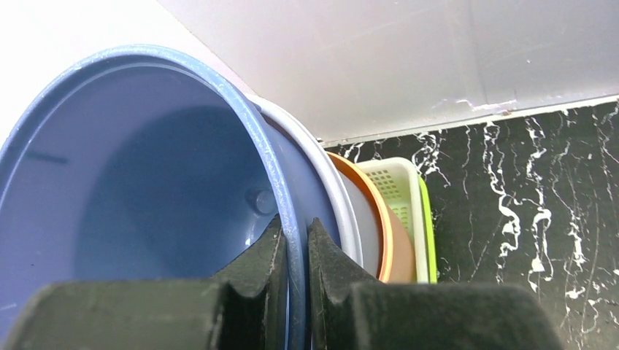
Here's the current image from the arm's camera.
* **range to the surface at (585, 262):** 0.409 m
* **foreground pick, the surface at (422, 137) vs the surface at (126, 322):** The surface at (126, 322)
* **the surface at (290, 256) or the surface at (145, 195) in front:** The surface at (290, 256)
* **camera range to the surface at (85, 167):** 0.225 m
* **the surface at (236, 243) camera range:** 0.279 m
